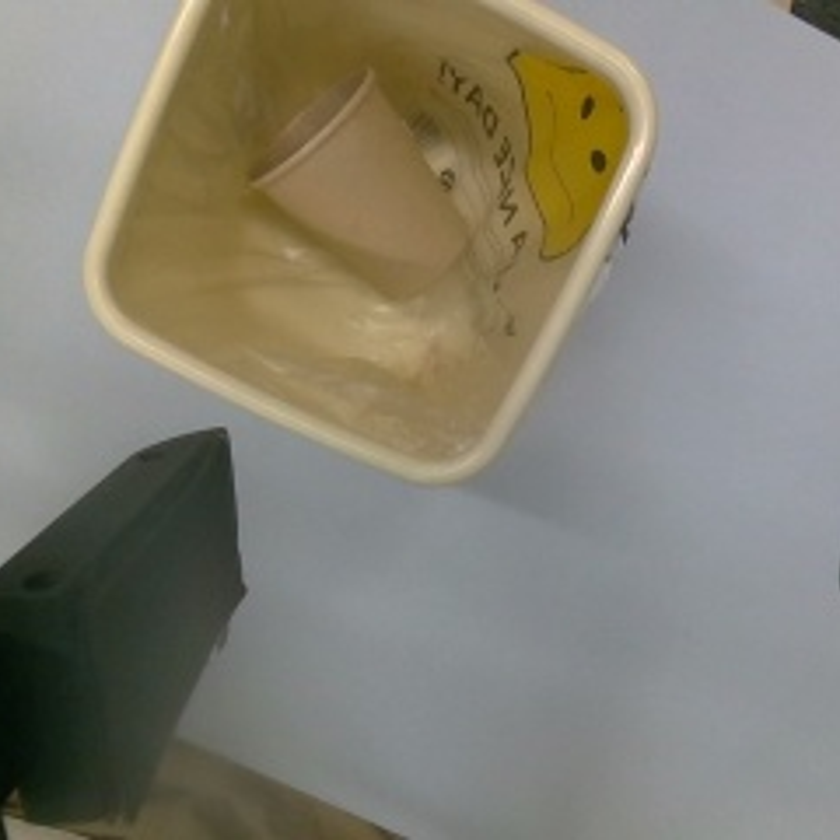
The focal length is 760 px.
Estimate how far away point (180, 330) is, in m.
0.28
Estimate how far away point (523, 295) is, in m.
0.30
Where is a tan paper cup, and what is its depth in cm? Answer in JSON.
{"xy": [344, 173], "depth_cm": 31.3}
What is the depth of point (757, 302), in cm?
39.9
